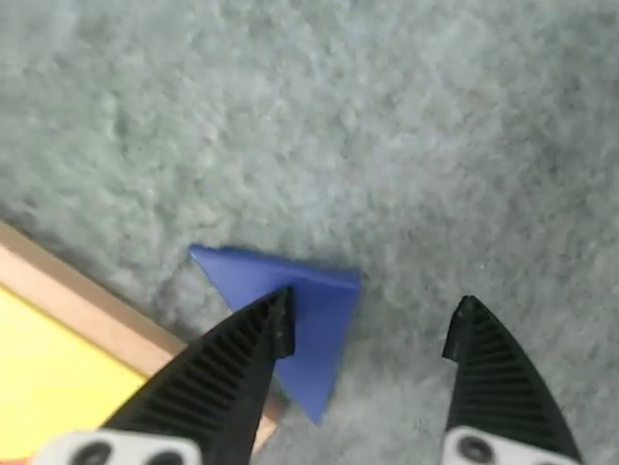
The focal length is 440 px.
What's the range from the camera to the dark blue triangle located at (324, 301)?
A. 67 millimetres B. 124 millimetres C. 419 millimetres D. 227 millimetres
B
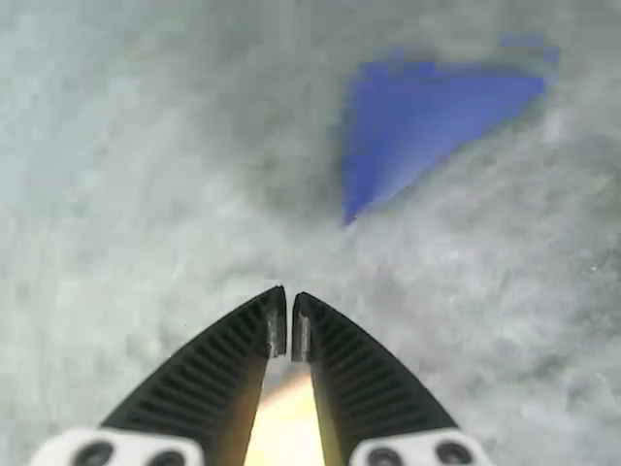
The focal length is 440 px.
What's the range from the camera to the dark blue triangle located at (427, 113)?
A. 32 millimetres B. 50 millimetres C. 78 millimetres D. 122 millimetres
D
